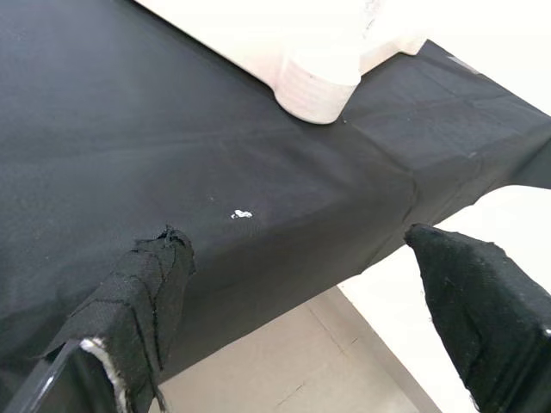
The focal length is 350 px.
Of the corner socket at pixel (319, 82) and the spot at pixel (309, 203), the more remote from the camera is the corner socket at pixel (319, 82).
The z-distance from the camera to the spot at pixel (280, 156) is 23 cm.
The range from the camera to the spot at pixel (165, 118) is 22 cm.
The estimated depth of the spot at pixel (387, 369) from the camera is 90 cm.
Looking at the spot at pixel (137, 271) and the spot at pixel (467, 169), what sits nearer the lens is the spot at pixel (137, 271).
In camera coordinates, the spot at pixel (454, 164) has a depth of 33 cm.
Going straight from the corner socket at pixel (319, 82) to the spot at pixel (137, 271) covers 22 cm.
